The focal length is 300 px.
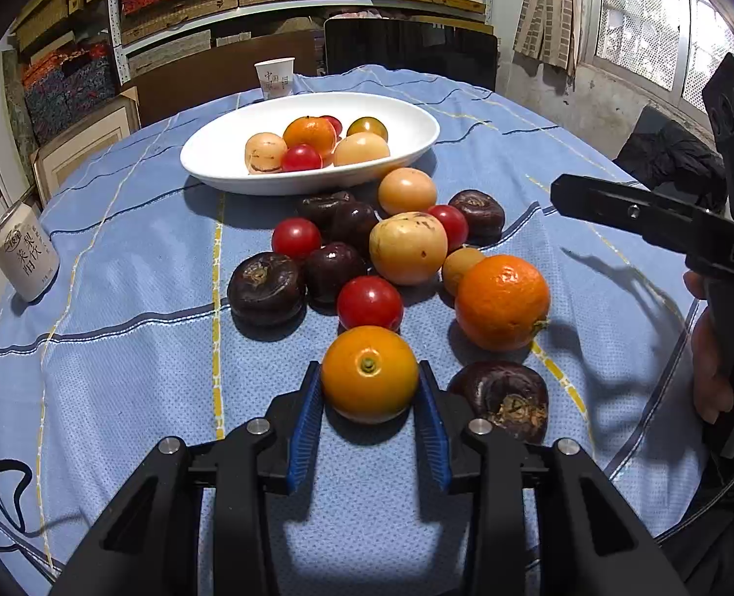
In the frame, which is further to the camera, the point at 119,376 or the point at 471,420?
the point at 119,376

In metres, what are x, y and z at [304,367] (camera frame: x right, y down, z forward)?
(-0.029, 0.032, 0.134)

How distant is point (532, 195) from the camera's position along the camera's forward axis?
0.753ft

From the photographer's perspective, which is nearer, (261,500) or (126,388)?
(261,500)

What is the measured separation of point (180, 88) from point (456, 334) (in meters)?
1.428

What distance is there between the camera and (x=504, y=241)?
7.60 inches

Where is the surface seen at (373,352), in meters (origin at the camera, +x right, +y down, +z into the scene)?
(0.002, 0.019, 0.103)

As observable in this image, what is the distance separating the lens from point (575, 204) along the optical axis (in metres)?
0.099

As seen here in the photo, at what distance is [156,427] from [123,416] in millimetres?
26

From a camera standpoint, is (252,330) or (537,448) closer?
(537,448)

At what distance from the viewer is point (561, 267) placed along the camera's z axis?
16.7 centimetres

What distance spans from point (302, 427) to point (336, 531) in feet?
0.163

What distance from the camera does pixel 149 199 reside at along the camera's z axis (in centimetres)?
23.9

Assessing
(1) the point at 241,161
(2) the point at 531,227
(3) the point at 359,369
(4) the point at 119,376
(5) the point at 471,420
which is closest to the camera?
(5) the point at 471,420

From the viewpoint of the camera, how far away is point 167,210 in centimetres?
22.3

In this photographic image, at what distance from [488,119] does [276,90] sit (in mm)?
360

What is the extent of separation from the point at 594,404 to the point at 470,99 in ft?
1.626

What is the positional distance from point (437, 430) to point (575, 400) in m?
0.078

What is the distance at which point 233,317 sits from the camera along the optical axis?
150 millimetres

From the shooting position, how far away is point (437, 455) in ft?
0.244

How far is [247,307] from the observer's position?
0.436ft

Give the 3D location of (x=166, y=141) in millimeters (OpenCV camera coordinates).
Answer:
(-332, -258, 364)

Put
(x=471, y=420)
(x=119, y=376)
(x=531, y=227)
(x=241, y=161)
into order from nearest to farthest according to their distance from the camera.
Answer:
1. (x=471, y=420)
2. (x=119, y=376)
3. (x=531, y=227)
4. (x=241, y=161)
